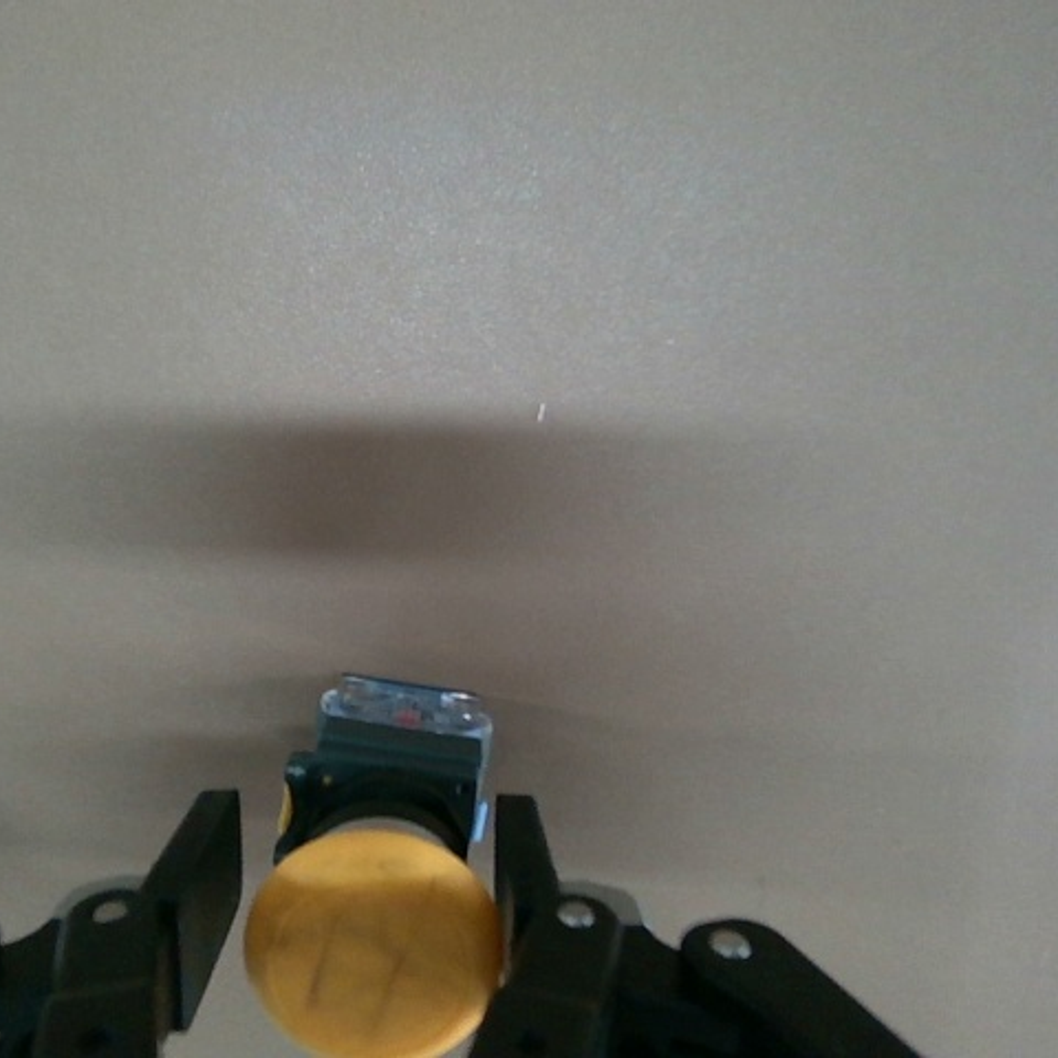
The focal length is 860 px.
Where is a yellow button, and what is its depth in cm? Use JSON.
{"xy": [371, 926], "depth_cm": 12.4}
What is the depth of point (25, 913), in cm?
21.1
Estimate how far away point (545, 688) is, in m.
0.20
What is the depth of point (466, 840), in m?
0.16
